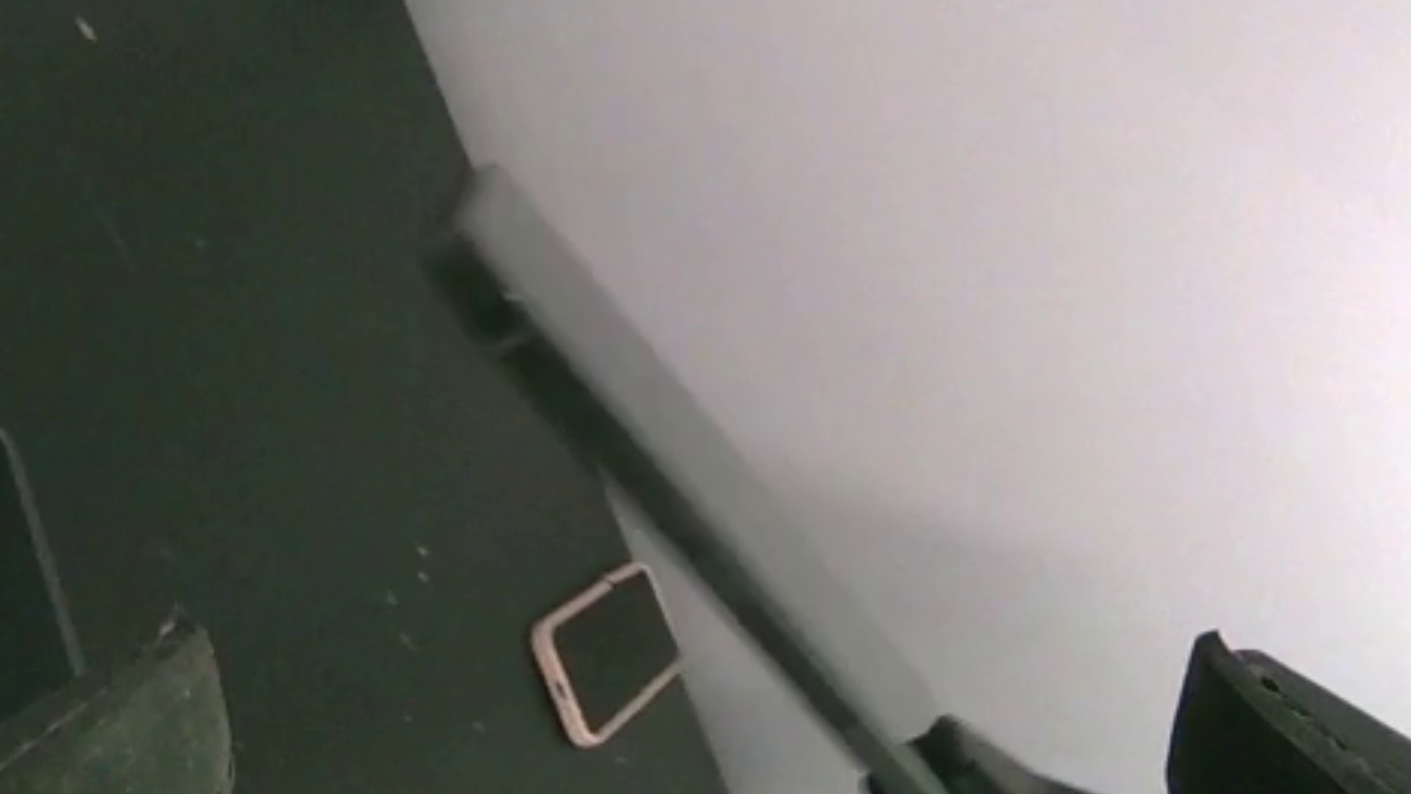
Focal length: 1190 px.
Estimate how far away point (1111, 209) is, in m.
0.762
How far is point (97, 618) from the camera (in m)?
0.441
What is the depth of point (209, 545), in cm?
50.0
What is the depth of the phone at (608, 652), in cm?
75.6
